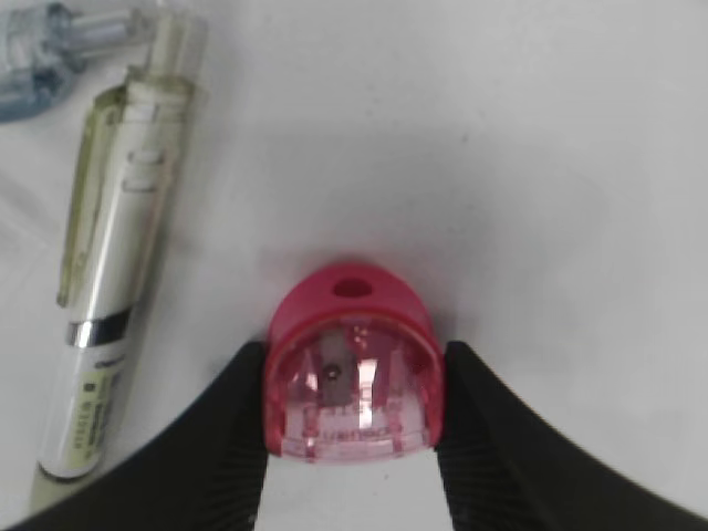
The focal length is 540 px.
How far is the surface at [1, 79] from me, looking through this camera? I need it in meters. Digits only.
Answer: 0.085
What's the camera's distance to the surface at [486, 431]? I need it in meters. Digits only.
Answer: 0.084
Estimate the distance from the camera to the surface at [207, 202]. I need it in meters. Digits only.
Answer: 0.105
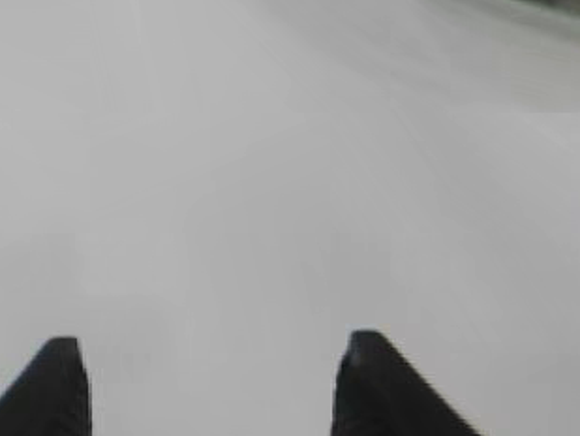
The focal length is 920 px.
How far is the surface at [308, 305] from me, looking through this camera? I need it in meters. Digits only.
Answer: 0.323
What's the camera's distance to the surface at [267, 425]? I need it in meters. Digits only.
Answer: 0.328
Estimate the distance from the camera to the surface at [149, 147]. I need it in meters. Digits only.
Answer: 0.318
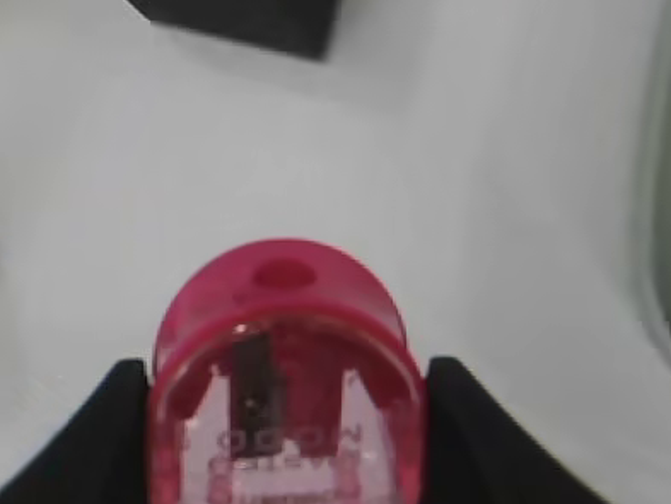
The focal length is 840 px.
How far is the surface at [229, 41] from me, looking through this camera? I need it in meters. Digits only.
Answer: 0.308
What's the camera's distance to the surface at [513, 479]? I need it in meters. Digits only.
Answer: 0.088
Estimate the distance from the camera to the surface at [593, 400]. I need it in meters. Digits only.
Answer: 0.272
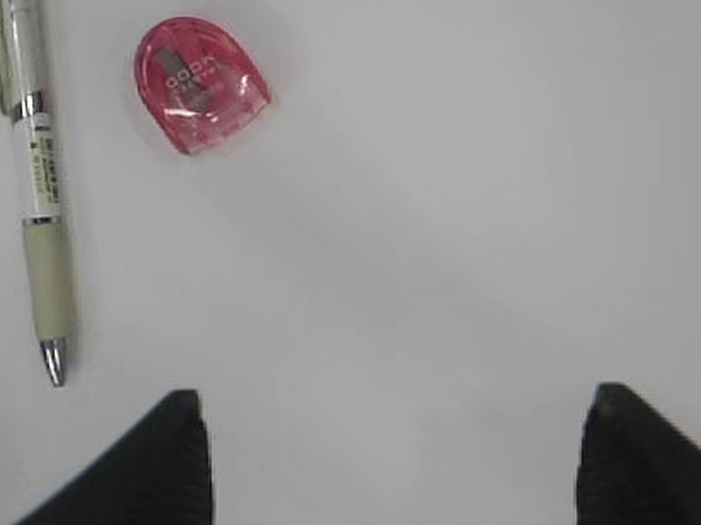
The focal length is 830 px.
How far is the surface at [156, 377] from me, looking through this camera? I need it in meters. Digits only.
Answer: 0.293
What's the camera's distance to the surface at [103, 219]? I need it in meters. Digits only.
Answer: 0.289
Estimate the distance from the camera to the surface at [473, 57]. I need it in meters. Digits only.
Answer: 0.298
